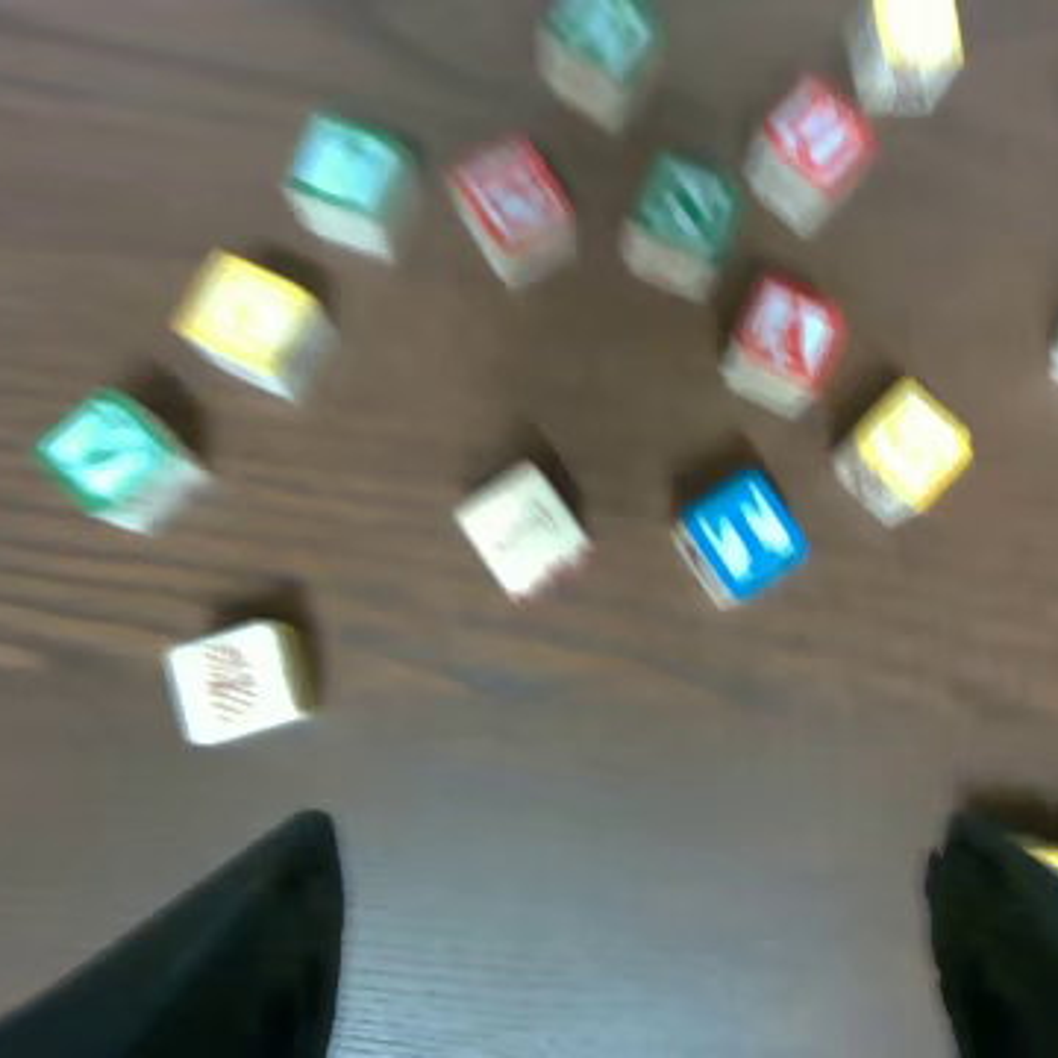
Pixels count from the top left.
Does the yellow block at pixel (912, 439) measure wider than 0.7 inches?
Yes
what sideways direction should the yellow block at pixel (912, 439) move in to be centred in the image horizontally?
Left
